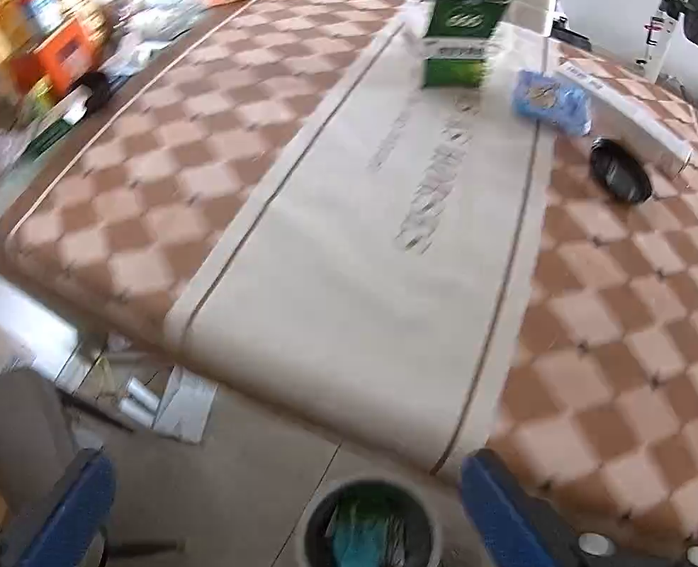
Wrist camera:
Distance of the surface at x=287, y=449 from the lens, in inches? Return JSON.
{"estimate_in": 39.8}
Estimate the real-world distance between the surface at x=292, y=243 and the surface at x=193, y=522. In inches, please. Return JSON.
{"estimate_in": 34.4}
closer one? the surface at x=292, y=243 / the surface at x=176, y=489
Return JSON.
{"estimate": "surface at x=292, y=243"}
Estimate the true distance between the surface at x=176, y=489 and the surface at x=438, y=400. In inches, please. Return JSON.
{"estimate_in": 36.0}
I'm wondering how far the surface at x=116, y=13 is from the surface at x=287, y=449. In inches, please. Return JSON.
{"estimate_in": 40.5}
